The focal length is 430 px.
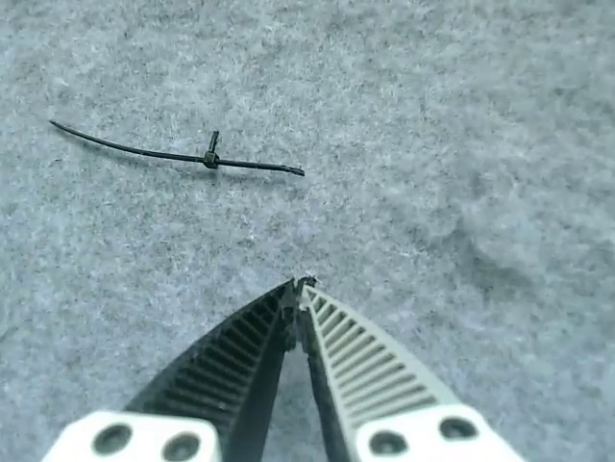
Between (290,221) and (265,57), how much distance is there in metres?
0.063

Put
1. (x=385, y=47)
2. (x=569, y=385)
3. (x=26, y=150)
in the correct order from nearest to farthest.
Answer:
(x=569, y=385) → (x=385, y=47) → (x=26, y=150)

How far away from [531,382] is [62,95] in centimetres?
19.8

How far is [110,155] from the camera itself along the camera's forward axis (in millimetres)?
168

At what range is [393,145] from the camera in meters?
0.143

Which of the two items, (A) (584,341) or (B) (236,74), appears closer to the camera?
(A) (584,341)

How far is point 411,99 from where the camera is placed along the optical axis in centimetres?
14.5

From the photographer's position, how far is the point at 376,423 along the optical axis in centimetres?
7.5

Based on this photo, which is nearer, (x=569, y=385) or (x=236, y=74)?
(x=569, y=385)

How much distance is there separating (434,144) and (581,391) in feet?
0.270

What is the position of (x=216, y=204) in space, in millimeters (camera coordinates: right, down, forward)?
(-32, -9, 154)

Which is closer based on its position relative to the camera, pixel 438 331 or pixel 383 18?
pixel 438 331

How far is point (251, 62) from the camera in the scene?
0.529 feet

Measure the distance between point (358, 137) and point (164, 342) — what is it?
96 mm

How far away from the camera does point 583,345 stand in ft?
0.397

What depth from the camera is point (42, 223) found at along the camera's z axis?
0.553ft

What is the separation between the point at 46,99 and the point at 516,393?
0.202 metres

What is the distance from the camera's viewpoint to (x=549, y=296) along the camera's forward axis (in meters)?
0.125

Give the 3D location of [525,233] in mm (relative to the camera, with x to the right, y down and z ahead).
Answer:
(65, 1, 129)

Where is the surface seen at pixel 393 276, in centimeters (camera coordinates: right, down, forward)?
(2.7, 1.5, 13.5)

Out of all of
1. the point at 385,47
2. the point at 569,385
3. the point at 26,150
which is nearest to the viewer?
the point at 569,385

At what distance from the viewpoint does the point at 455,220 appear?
0.134 m

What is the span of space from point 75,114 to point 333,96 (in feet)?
0.345
